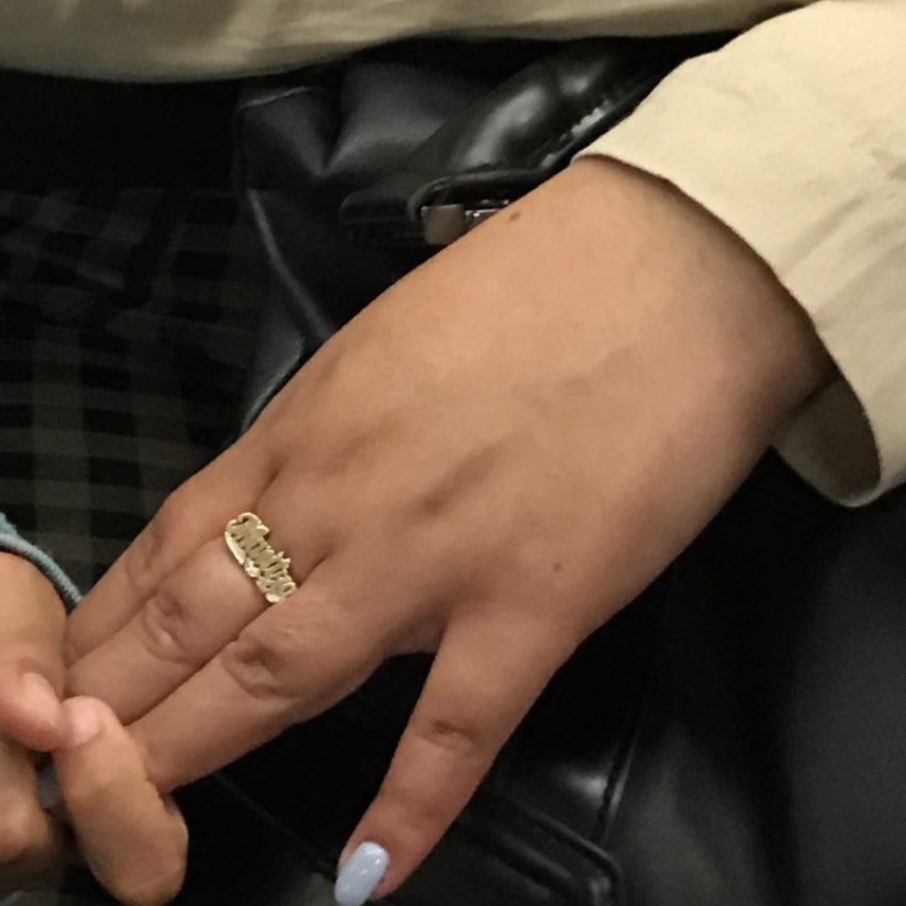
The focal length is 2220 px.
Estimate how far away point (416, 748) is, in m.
0.46
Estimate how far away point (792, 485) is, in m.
0.49
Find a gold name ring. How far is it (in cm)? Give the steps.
Position in the image: (260, 557)
Edge pixels: (236, 518), (285, 597)
Apparent size = √((285 - 236)² + (597 - 518)²) = 93 px
True size ≈ 2.0 cm
Distance = focal length × true size / apparent size = 2220 × 2.0 / 93 = 47.7 cm
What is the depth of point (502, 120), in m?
0.48
